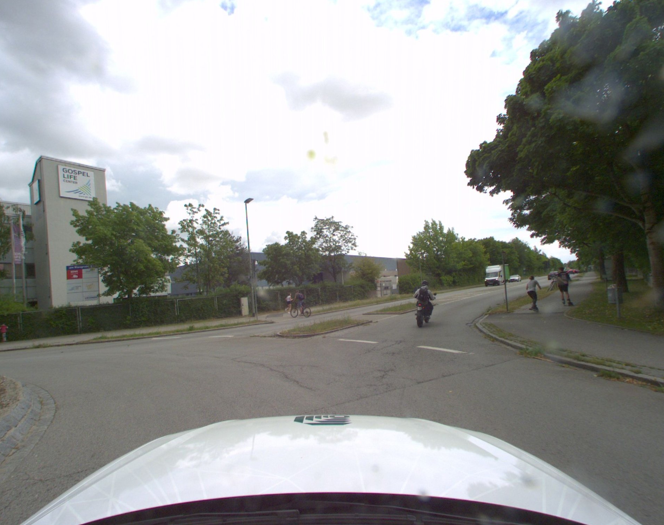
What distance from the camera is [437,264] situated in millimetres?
53389

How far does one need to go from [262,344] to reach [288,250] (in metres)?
21.4

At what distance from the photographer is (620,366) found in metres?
5.45

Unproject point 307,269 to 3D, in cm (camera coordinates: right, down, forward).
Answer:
(-289, 81, 3887)

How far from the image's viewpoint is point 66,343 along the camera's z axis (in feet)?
52.5

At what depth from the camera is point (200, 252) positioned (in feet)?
85.8

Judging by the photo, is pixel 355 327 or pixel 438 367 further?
pixel 355 327

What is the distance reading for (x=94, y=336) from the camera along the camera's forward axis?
17.8 metres

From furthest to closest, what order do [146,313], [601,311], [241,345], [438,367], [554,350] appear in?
1. [146,313]
2. [601,311]
3. [241,345]
4. [554,350]
5. [438,367]

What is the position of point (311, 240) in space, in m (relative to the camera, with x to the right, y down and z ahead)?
(-2.07, -2.12, 33.37)

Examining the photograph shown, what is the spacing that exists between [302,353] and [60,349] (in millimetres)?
12561

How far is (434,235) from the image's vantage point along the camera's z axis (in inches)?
2116

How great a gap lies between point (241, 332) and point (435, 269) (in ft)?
151

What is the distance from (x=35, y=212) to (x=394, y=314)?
130ft

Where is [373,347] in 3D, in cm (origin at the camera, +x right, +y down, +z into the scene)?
(109, 226, 905)

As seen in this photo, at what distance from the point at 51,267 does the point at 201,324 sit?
2368 cm

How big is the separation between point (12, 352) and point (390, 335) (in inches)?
667

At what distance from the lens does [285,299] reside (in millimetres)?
25494

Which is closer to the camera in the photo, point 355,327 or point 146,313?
point 355,327

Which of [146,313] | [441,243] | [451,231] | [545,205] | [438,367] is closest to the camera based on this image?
[438,367]

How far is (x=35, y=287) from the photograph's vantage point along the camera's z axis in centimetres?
3571

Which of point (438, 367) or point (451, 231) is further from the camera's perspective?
point (451, 231)

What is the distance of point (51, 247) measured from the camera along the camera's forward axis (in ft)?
109
